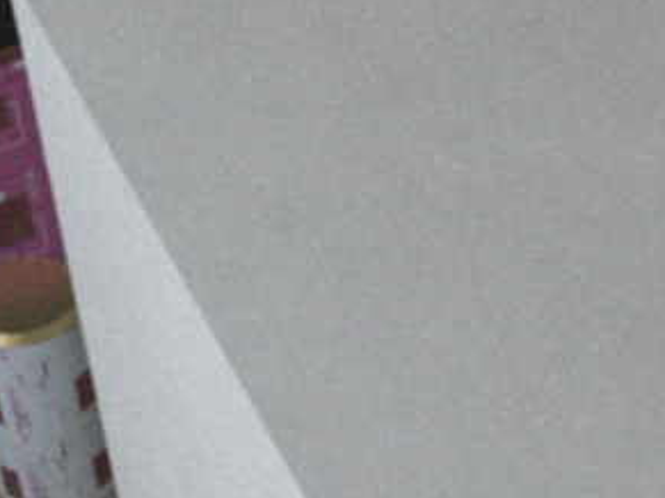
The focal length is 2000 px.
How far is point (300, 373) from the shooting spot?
1.274ft

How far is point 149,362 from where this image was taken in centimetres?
49.3

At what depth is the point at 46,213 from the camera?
1.03 meters

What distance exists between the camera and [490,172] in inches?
17.12

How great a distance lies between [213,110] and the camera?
1.517ft

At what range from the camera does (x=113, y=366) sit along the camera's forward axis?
1.845 feet

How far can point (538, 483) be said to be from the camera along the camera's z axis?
1.179 ft

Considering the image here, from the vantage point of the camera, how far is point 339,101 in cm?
46.1
